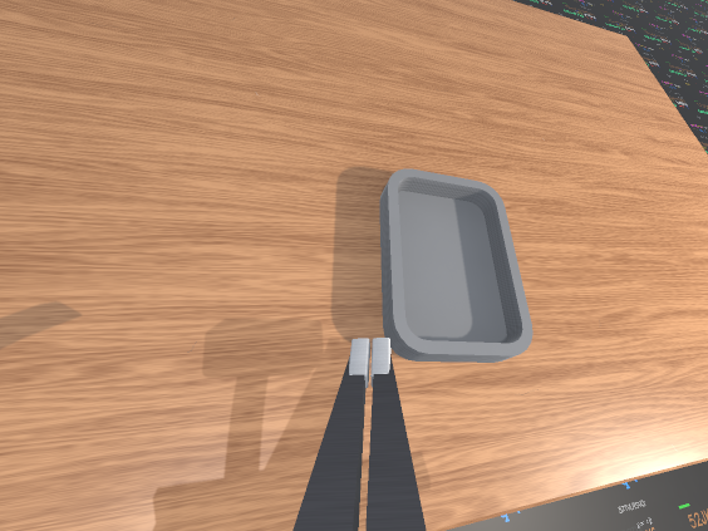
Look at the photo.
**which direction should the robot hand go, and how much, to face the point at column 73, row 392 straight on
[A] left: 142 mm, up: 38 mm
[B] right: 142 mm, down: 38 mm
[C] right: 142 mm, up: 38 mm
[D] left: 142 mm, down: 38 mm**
D

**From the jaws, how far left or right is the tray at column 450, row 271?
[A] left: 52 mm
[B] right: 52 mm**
B

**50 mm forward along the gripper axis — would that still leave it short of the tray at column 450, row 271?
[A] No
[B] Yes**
B

